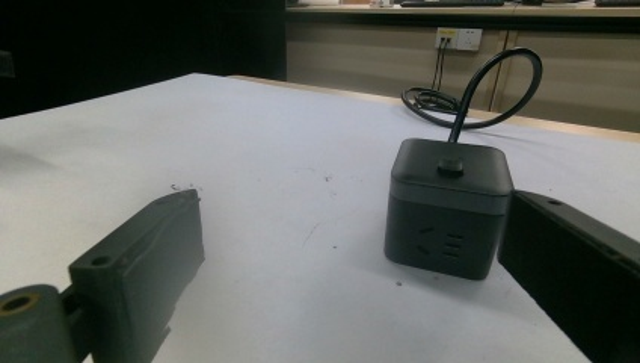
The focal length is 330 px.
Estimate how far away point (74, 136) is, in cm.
38.8
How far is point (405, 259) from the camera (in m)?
0.190
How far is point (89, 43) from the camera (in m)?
0.860
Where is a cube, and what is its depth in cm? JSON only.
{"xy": [447, 207], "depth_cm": 16.5}
